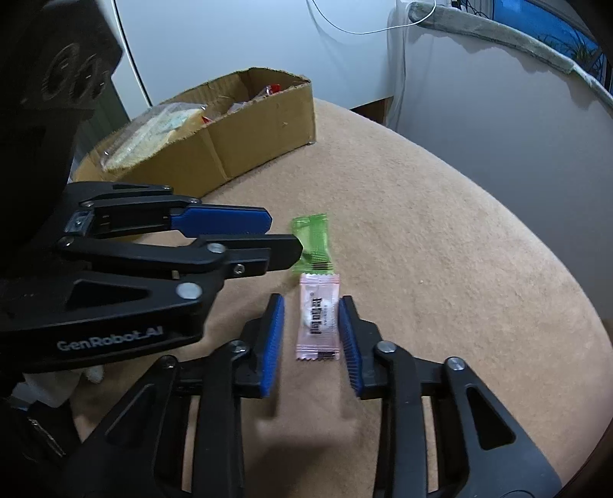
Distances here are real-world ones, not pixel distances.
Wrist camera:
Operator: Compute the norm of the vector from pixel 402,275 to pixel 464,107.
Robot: 22.5 inches
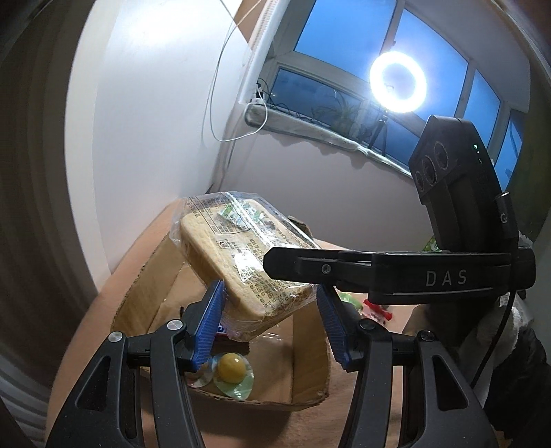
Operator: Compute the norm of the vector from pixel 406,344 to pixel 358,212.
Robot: 33.5 inches
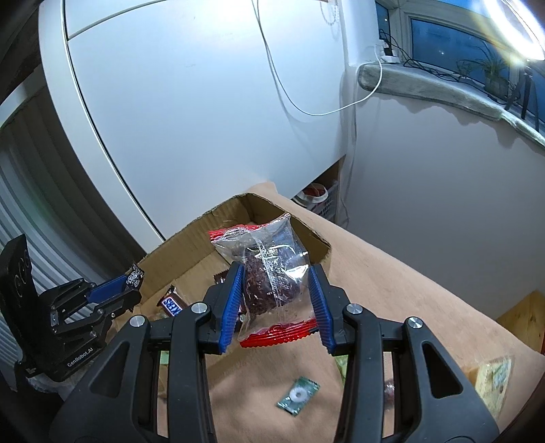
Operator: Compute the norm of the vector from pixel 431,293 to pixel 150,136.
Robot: 17.6 inches
